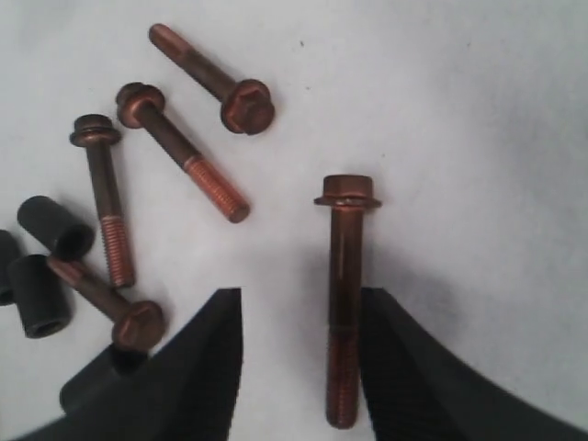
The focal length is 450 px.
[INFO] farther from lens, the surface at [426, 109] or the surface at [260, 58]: the surface at [260, 58]
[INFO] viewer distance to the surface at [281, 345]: 148 mm
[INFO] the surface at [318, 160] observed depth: 149 mm
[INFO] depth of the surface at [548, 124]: 120 mm
